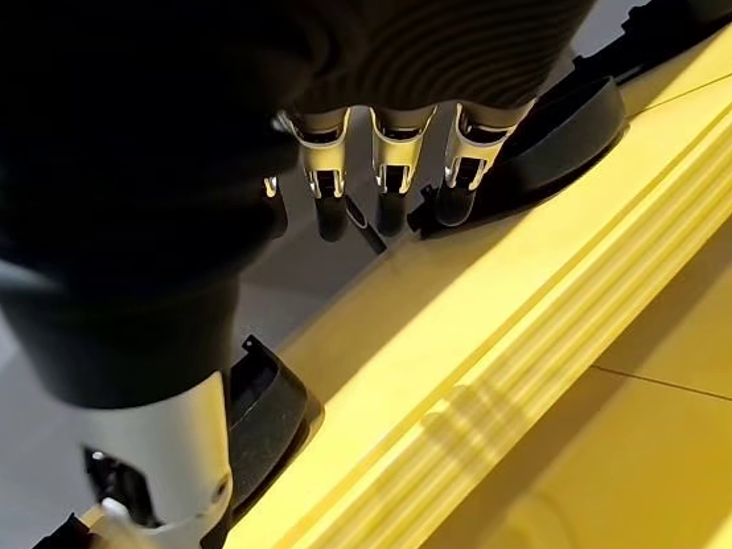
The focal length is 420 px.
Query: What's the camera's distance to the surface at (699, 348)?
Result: 22.2 inches
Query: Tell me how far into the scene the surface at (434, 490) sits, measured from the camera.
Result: 8.0 inches
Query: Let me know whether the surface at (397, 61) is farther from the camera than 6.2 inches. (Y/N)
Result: N
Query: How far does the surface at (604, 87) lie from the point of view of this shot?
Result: 13.3 inches
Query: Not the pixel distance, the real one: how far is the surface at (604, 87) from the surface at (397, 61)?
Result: 13.1 inches
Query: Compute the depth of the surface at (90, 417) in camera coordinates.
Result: 2.4 inches
